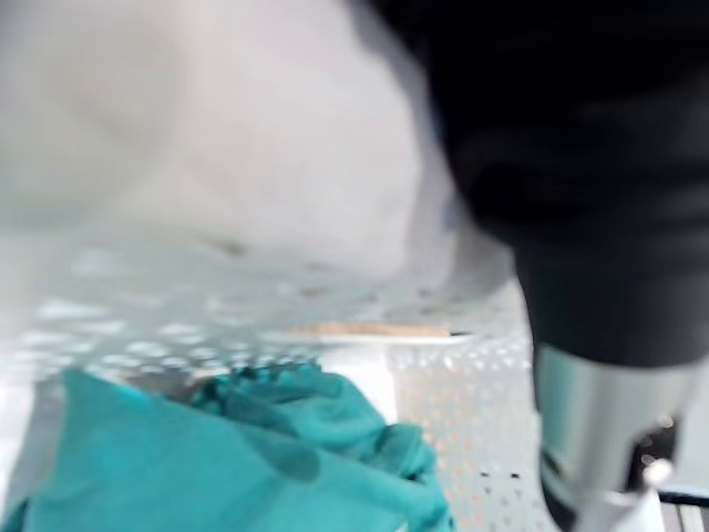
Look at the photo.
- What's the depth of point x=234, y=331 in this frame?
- 9.7cm
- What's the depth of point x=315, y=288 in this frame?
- 7.2cm
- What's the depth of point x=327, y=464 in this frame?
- 13.2cm
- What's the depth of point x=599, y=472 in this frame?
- 6.3cm
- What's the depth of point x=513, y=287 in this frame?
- 9.2cm
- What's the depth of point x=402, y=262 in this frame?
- 6.9cm
